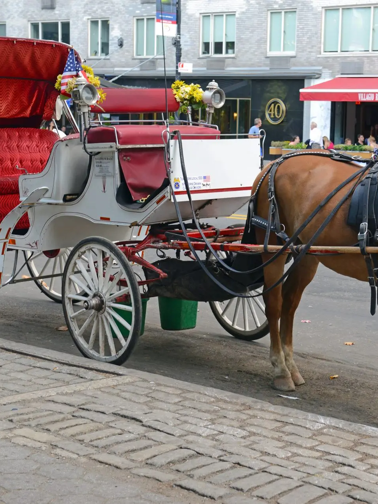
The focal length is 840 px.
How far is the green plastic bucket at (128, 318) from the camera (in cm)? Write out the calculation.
Edges: (126, 300), (126, 338)
Actual size ≈ 30.7 cm
Size in pixels = 338 - 300 = 38 px
Depth = focal length · actual size / size in pixels = 840 · 30.7 / 38 = 678.6 cm
